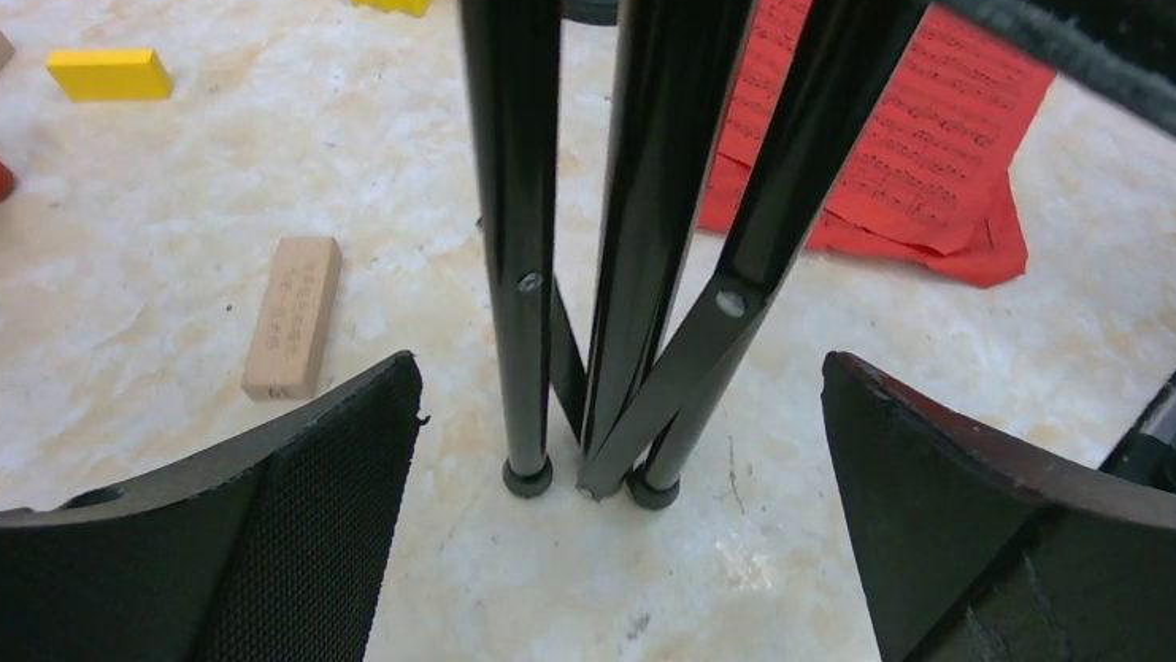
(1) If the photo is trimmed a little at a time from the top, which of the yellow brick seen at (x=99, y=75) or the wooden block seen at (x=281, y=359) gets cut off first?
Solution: the yellow brick
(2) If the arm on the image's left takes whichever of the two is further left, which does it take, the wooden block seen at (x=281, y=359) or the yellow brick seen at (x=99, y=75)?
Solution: the yellow brick
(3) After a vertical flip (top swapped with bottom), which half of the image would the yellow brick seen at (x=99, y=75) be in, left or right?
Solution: left
